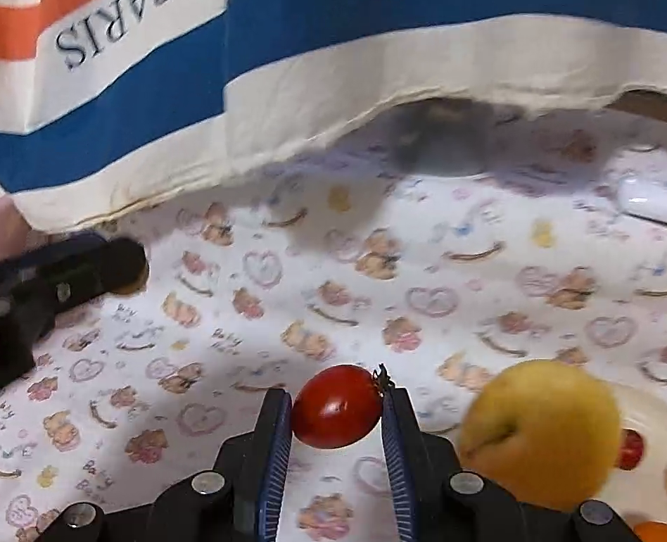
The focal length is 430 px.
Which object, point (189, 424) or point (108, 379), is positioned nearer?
point (189, 424)

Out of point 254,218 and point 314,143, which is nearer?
point 314,143

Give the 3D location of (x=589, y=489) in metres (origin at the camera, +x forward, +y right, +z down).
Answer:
(0.156, 0.120, 0.100)

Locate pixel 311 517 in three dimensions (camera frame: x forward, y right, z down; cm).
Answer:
(21.4, -1.3, 13.8)

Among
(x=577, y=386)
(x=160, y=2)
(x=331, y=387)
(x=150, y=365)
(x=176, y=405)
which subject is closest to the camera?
(x=331, y=387)

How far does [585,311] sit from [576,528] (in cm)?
23.0

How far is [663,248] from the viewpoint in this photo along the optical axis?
0.21 metres

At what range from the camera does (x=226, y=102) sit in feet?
0.62

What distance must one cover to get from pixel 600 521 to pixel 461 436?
0.15 meters

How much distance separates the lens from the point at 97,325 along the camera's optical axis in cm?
38.8

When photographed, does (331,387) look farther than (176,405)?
No

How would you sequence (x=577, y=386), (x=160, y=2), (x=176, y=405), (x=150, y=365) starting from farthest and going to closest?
(x=150, y=365) → (x=176, y=405) → (x=160, y=2) → (x=577, y=386)

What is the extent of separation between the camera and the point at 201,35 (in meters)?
0.23

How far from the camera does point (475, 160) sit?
0.916ft

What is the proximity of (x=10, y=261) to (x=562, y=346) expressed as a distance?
0.33 metres

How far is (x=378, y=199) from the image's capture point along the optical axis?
276 millimetres

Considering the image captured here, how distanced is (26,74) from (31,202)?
12.9 cm

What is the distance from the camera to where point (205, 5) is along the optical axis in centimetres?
21.7

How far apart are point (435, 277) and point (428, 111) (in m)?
0.11

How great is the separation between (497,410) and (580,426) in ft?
0.15

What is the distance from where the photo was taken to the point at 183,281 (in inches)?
14.88

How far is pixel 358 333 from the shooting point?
1.110 ft

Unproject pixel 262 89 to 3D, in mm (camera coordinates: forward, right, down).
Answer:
(179, -31, -81)
